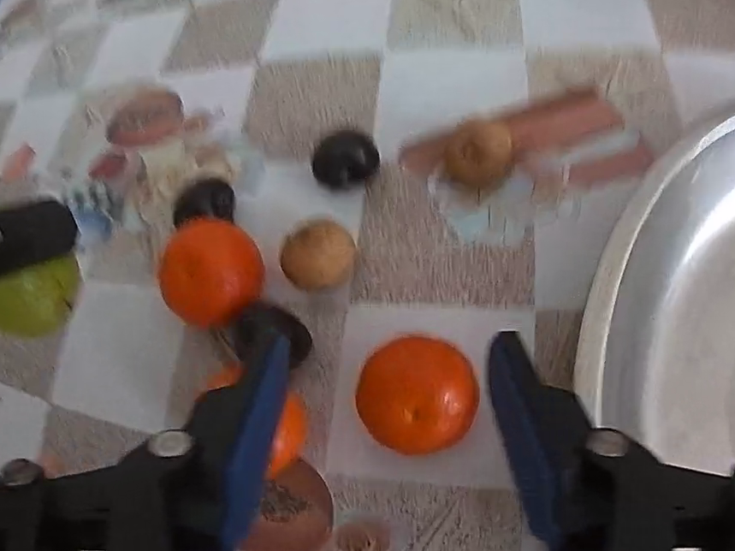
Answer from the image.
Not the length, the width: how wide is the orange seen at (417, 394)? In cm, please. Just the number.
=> 3.6
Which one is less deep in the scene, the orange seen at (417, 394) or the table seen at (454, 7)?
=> orange
